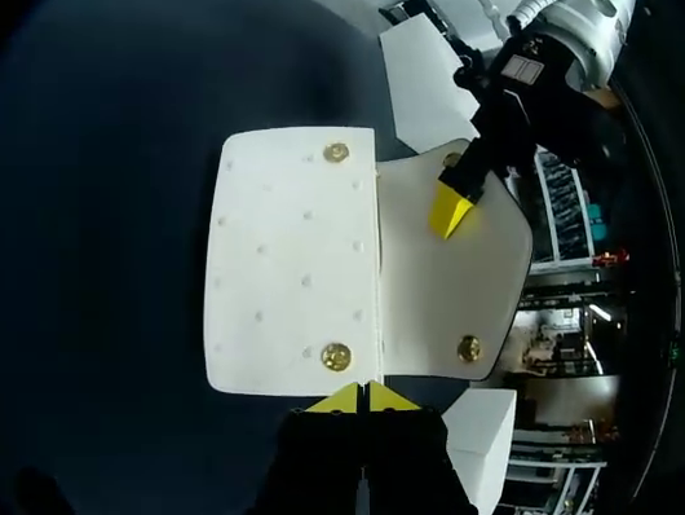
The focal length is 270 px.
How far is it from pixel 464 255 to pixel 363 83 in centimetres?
42.9

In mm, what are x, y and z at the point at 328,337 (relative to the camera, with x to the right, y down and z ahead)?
(-9, 48, 163)

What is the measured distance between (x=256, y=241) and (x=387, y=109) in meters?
0.453

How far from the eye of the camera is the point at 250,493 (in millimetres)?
191

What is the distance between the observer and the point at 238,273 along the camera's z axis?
174 mm

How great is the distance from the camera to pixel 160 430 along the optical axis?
0.513 ft

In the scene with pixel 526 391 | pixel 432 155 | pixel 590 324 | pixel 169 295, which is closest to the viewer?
pixel 169 295

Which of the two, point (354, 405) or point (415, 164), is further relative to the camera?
point (415, 164)

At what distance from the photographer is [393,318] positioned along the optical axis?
0.217 metres

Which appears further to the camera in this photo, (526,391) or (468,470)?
(526,391)

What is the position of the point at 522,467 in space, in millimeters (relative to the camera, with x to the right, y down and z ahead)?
(1733, 2022, 1628)

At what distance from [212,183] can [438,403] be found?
56.0 centimetres

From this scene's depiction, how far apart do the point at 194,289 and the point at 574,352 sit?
4.086m

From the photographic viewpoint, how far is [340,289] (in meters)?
0.172

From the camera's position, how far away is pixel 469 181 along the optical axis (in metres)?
0.173

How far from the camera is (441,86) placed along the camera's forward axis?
1.415 feet

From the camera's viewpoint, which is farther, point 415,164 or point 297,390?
point 415,164

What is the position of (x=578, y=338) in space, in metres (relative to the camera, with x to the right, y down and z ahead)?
(3.104, 1.002, 2.499)

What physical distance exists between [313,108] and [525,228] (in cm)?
31.4

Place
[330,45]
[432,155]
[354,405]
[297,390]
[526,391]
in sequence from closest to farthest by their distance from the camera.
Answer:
1. [354,405]
2. [297,390]
3. [432,155]
4. [330,45]
5. [526,391]

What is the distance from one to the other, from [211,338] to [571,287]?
2522mm

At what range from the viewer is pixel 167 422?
163 millimetres

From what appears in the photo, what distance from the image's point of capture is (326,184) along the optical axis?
0.623 feet
